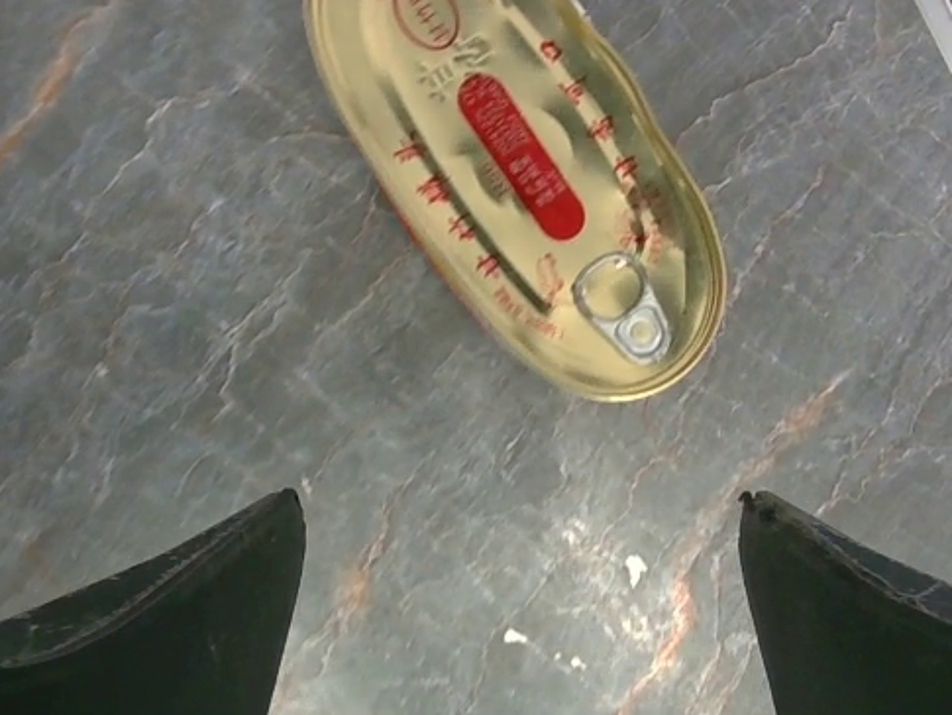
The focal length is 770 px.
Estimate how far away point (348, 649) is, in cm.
25.5
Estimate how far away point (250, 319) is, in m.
0.240
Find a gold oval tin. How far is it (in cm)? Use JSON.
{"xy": [509, 134], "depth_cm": 20.7}
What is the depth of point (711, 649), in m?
0.273
